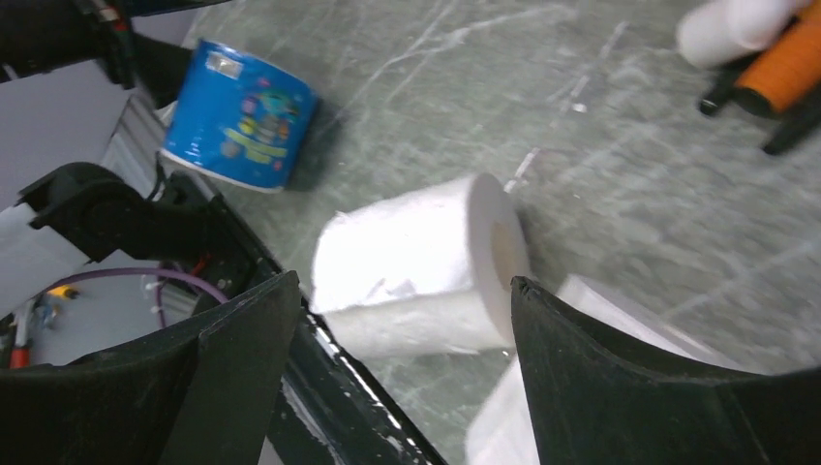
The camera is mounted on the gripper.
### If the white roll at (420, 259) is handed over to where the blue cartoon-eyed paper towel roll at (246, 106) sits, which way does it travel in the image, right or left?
left

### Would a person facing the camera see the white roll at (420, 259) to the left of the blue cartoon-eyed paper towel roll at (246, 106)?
yes

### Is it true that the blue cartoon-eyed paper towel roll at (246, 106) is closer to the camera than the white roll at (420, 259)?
no

